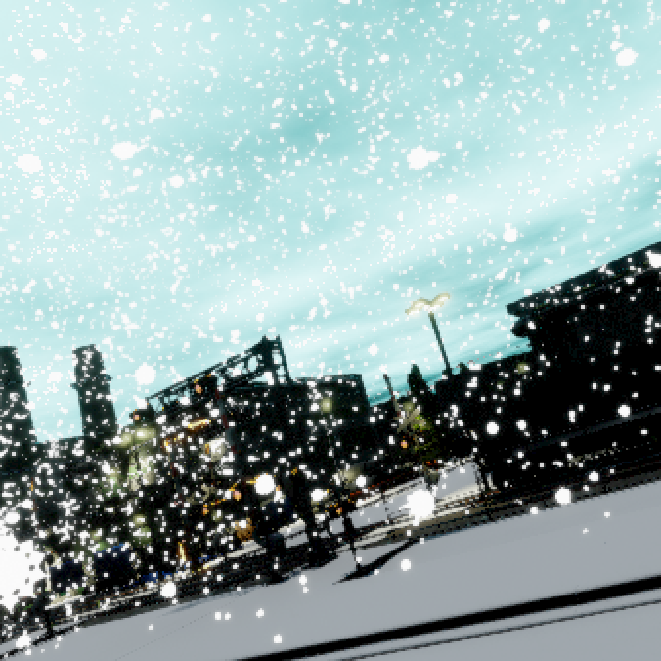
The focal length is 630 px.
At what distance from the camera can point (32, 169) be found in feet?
11.2

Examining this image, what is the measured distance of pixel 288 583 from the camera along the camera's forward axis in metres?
22.2

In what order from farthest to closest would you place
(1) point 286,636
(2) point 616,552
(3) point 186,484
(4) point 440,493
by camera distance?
1. (3) point 186,484
2. (4) point 440,493
3. (1) point 286,636
4. (2) point 616,552

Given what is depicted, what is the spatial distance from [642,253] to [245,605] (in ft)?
103

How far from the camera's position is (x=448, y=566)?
50.6ft

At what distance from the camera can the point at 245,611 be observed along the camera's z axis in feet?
64.5

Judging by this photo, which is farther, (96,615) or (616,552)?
(96,615)

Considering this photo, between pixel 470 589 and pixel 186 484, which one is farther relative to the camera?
pixel 186 484

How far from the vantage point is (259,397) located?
69.5 metres

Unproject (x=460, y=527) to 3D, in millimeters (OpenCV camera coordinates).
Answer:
(4696, 6824, 21600)

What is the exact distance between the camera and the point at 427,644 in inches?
423

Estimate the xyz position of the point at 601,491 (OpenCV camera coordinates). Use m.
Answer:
(8.43, 4.98, 18.37)

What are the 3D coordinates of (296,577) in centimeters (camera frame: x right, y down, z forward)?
(-94, 873, 2306)

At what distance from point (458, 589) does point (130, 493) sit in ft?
199

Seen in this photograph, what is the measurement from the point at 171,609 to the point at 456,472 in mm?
37805

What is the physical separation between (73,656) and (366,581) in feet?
44.9

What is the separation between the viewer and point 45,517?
6610cm

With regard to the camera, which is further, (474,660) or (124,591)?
(124,591)

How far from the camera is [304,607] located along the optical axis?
16.8 m

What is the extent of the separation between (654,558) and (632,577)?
3.21ft

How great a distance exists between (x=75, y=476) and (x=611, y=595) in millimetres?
67901

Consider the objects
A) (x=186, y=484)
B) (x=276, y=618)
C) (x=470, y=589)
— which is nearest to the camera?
(x=470, y=589)

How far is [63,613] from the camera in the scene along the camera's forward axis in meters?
44.8
